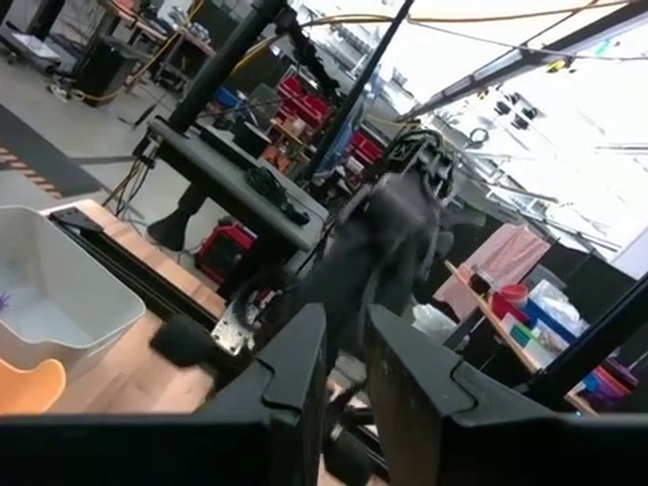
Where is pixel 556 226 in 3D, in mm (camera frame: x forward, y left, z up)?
(4413, -2302, 166)

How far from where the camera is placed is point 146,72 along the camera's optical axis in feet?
15.461

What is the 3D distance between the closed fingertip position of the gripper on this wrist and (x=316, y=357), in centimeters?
3.5

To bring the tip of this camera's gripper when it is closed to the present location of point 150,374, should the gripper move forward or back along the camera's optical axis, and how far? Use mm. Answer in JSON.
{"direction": "forward", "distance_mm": 424}

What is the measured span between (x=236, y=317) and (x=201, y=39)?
4.562 m

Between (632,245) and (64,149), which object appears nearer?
(64,149)

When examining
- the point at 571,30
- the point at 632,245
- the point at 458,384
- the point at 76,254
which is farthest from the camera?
the point at 632,245

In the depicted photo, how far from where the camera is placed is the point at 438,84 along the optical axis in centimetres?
450.2

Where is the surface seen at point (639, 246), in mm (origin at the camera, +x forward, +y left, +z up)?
(3812, -2686, -30)

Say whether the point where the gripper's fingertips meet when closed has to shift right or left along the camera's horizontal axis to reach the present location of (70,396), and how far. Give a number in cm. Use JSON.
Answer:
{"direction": "left", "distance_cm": 26.4}

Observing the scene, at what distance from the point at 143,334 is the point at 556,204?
4653mm

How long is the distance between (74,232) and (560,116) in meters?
4.740

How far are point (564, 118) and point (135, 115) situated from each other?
4308mm

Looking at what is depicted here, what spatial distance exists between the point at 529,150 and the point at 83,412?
4.861 m

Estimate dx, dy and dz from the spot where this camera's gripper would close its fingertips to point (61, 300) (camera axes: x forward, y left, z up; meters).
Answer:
(0.399, 0.321, -0.049)

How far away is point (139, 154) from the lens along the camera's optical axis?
1054 mm

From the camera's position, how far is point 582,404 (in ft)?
6.733

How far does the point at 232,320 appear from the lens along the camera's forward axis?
0.735m

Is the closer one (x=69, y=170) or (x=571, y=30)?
(x=69, y=170)

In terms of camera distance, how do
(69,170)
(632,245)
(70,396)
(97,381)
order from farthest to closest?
(632,245), (69,170), (97,381), (70,396)

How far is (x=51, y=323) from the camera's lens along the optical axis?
0.484 meters

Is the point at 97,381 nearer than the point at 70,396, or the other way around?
the point at 70,396

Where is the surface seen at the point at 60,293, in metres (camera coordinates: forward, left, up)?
(0.509, 0.317, -0.061)

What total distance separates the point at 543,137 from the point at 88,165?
4.152 metres

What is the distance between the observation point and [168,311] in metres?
0.647

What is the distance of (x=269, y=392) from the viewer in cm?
6.3

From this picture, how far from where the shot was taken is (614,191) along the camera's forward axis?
423.4cm
